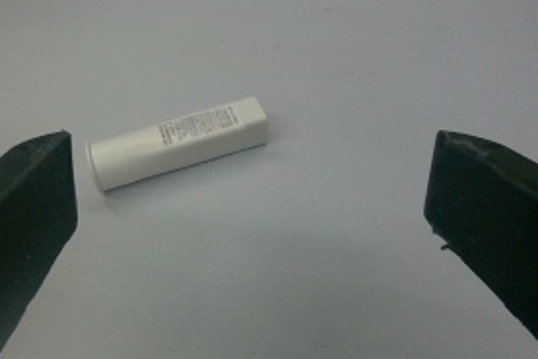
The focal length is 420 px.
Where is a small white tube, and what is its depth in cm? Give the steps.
Position in the image: (189, 140)
Edge pixels: (93, 168), (264, 118)
Span in pixels = sqrt((264 - 93)^2 + (168 - 118)^2) = 178 px
Physical span ≈ 8.4 cm
Distance = focal length * physical span / span in pixels = 420 * 8.4 / 178 = 19.8 cm
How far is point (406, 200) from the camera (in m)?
0.188
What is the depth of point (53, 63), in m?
0.290
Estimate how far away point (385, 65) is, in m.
0.248
